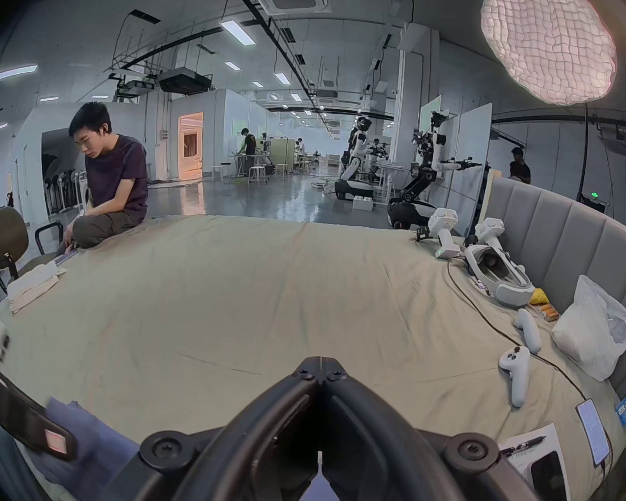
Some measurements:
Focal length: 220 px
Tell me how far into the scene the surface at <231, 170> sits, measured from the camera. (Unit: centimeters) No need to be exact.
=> 614
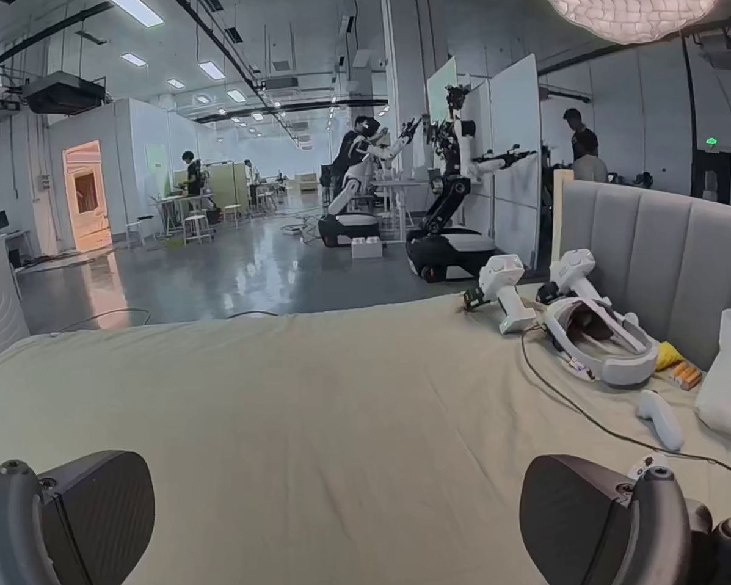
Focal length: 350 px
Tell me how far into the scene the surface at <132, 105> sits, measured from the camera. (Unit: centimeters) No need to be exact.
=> 505
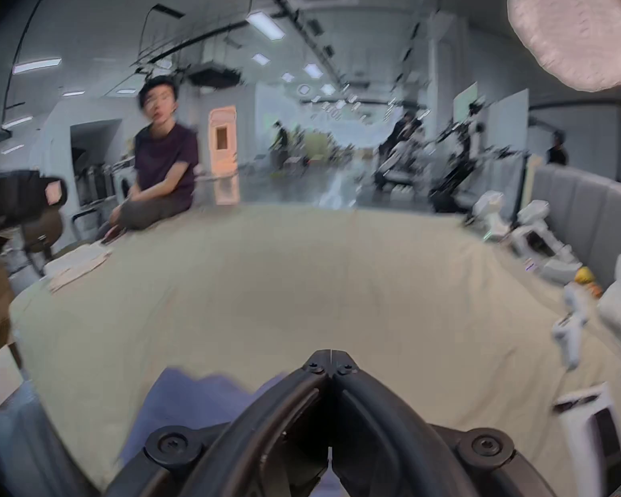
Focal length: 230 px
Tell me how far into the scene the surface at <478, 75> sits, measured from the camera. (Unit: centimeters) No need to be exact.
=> 394
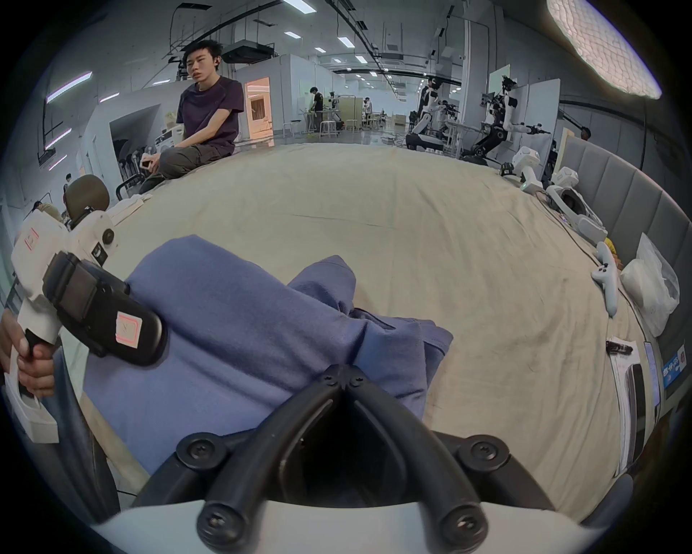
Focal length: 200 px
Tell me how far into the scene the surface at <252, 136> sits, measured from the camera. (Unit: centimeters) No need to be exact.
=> 532
